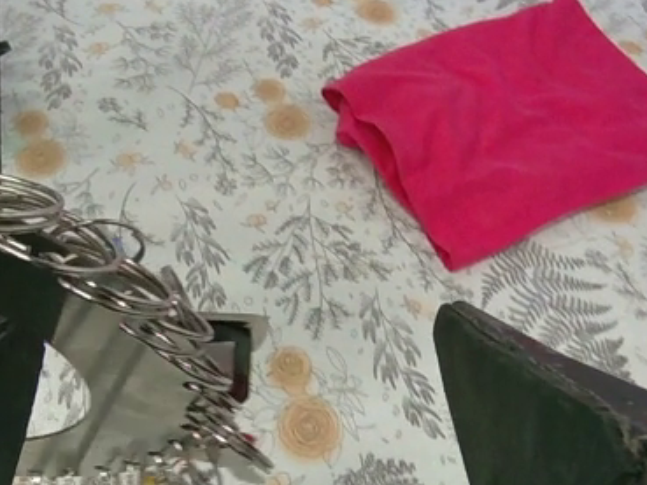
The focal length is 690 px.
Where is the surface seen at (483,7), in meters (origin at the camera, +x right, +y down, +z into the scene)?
(0.158, -0.235, 0.704)

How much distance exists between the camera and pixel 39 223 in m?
0.105

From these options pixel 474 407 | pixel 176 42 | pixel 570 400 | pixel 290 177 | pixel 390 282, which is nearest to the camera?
pixel 570 400

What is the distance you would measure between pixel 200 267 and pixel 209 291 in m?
0.021

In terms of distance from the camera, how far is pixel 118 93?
1.852 ft

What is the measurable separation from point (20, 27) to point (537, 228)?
478mm

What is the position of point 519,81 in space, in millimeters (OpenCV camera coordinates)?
(169, -141, 617)

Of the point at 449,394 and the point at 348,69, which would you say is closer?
the point at 449,394

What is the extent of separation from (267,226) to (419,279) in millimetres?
116

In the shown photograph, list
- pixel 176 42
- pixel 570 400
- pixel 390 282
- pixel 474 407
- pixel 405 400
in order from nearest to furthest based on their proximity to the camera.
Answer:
pixel 570 400 < pixel 474 407 < pixel 405 400 < pixel 390 282 < pixel 176 42

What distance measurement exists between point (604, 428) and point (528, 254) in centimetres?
45.8

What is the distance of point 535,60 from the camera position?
2.095 feet

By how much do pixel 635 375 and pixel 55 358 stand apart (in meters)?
0.384

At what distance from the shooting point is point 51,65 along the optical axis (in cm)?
57.3

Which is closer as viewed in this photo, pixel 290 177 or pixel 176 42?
pixel 290 177

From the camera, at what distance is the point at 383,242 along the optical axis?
20.30 inches

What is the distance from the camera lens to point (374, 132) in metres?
0.541

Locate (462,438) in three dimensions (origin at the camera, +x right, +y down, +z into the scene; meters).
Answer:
(0.027, 0.039, 0.139)

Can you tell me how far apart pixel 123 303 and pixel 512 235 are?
1.437 ft

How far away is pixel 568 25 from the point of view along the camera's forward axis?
669 millimetres

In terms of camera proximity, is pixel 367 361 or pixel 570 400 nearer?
pixel 570 400

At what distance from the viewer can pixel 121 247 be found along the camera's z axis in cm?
47.6

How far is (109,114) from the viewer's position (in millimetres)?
550
